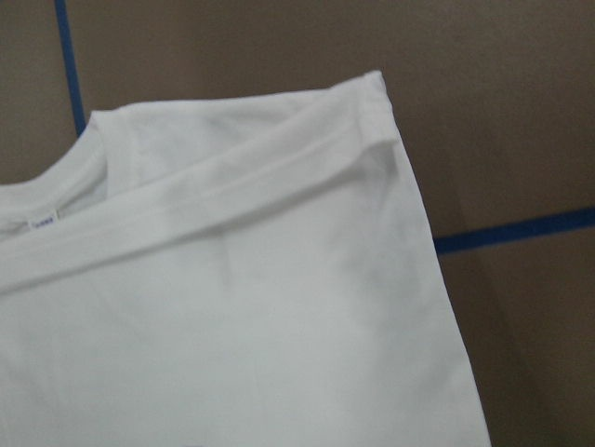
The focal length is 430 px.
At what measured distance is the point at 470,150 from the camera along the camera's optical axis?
0.775ft

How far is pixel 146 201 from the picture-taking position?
292 millimetres

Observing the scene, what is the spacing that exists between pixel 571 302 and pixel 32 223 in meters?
0.372

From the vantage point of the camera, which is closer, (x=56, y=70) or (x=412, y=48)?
(x=412, y=48)

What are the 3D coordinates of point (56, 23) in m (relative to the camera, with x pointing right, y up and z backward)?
(-0.190, 0.155, -0.335)

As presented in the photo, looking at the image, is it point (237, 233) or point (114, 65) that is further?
point (114, 65)

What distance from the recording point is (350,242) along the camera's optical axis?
249 mm

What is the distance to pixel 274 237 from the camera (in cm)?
26.5

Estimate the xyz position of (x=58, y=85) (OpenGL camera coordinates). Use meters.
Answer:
(-0.187, 0.106, -0.334)

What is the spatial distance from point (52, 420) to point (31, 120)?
0.763ft

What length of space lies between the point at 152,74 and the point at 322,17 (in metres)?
0.127

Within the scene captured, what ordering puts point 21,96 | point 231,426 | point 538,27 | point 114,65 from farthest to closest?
1. point 21,96
2. point 114,65
3. point 231,426
4. point 538,27

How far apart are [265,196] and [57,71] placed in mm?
209

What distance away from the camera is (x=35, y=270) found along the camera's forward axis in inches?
12.86

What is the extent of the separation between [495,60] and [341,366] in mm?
190

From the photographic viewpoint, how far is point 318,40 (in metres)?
0.266

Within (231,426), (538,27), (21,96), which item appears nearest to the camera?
(538,27)

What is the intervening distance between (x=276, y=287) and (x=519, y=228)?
140 millimetres

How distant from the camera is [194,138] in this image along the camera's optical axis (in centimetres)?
29.2

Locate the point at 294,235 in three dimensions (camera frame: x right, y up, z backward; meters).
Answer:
(-0.003, -0.008, -0.260)

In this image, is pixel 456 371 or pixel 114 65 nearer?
pixel 456 371

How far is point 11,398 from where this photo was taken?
33.6 cm

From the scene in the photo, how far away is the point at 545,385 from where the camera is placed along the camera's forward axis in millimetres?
223
